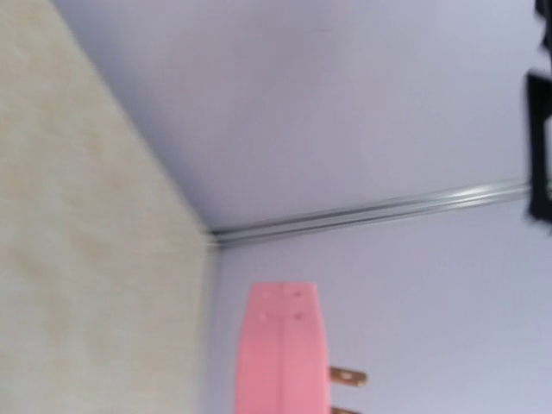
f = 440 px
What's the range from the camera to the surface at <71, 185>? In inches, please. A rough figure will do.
18

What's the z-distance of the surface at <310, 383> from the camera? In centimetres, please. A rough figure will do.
7

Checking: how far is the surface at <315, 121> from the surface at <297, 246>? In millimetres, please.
291

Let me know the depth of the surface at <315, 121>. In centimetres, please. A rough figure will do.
69

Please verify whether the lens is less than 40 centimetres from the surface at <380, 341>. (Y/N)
N

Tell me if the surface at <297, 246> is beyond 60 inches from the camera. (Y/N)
N

